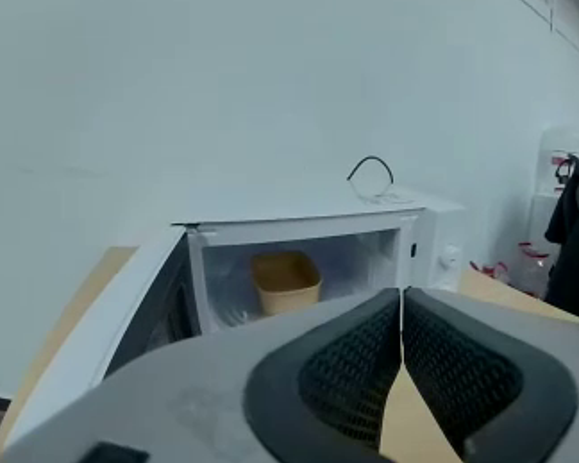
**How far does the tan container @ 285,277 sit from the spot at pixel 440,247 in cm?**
Approx. 32.8 cm.

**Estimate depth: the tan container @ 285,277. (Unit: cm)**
Approx. 59.6 cm.

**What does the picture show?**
A dark-fingered gripper is in front of an open white microwave with a tan container inside, set against a pale wall.

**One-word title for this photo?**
Microwave

